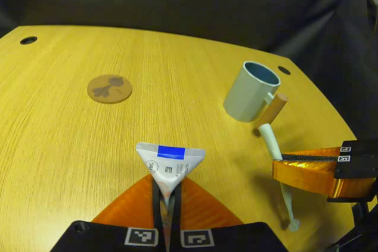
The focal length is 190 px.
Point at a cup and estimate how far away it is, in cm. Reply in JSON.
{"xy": [249, 90], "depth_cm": 30.6}
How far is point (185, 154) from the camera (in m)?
0.135
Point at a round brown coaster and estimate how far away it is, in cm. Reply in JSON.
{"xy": [110, 89], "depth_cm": 34.3}
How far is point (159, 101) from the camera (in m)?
0.348
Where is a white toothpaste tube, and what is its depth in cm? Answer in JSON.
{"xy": [170, 167], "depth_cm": 12.7}
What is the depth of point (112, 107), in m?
0.313
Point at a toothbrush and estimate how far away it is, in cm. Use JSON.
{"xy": [275, 150], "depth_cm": 16.1}
